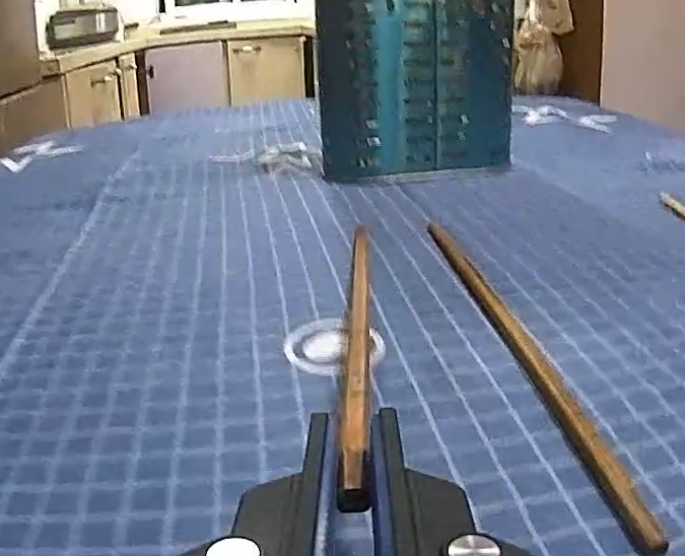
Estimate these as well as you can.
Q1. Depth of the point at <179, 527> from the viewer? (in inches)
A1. around 5.8 inches

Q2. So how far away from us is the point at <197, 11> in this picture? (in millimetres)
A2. around 3253 millimetres

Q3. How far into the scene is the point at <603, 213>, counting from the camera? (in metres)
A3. around 0.361 metres

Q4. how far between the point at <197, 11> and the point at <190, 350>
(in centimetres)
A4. around 347.8 centimetres

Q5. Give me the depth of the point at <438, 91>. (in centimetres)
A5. around 41.8 centimetres

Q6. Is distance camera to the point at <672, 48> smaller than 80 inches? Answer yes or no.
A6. yes

